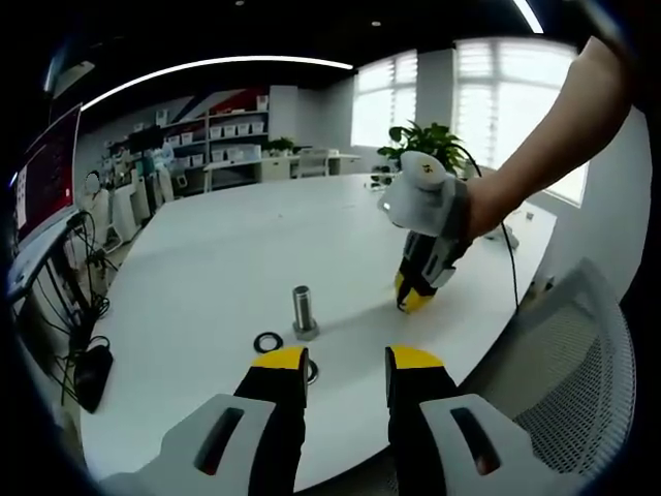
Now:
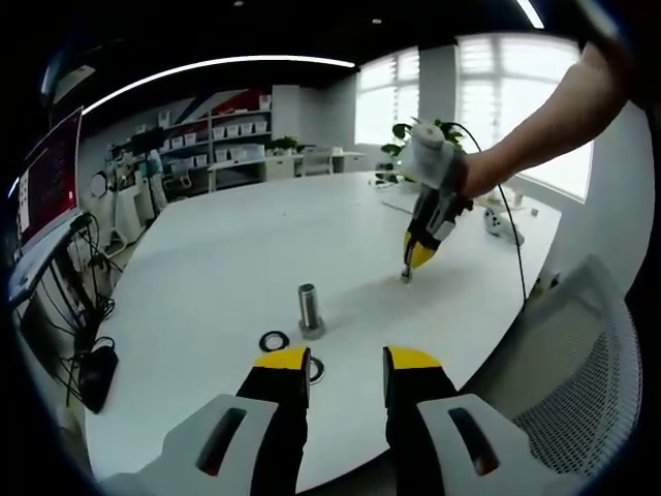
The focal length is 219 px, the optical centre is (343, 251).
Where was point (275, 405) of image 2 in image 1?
[272, 405]
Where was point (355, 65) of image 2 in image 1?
[353, 67]
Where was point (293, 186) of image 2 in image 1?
[289, 188]
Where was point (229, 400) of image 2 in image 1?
[227, 400]
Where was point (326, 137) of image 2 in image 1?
[323, 139]
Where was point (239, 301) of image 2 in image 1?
[234, 302]
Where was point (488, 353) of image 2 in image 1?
[481, 356]
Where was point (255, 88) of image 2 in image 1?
[253, 88]
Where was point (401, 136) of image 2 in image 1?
[397, 139]
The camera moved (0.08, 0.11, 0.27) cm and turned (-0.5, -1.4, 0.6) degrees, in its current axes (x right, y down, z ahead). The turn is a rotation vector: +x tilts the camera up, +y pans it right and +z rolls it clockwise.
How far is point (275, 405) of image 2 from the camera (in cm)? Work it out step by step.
Match in image 1: (272, 405)
Lens distortion: too large to triangulate
Depth ~ 5.9 cm
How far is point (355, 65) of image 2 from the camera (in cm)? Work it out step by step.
Match in image 1: (353, 67)
Lens distortion: too large to triangulate
Depth ~ 341.3 cm
